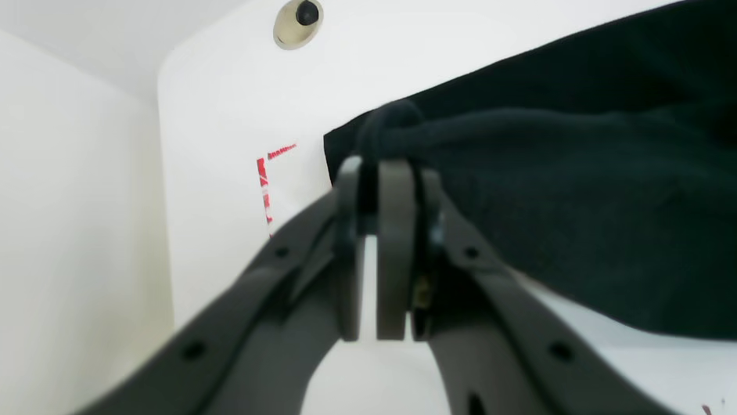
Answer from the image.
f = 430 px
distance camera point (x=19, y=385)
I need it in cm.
Depth: 50.4 cm.
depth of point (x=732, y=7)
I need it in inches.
About 11.3 in from the camera.
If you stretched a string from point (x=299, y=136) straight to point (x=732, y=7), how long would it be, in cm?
Best guess: 37.1 cm.
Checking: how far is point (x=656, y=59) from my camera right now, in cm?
30.2 cm or so.
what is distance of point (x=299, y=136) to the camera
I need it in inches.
Approximately 17.7 in.
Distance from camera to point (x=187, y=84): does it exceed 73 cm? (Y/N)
N
